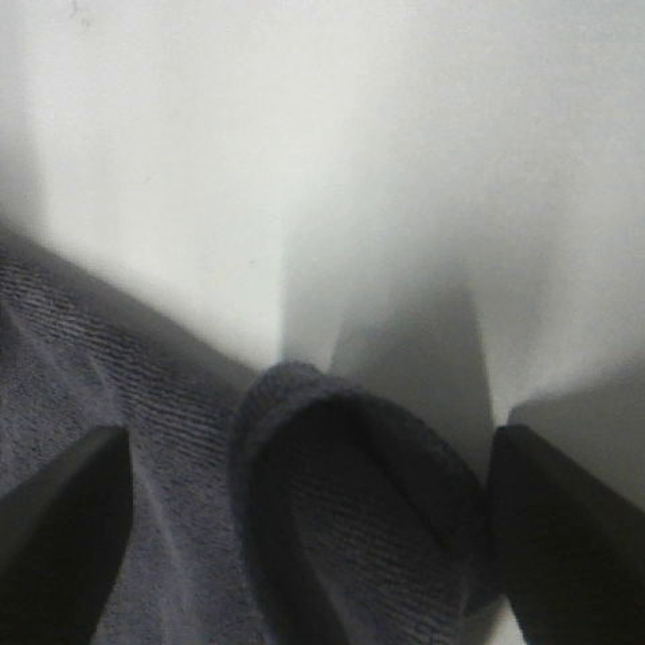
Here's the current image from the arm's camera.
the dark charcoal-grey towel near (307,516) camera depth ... 130 millimetres
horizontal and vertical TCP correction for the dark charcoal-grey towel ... 1 millimetre left; 13 millimetres down
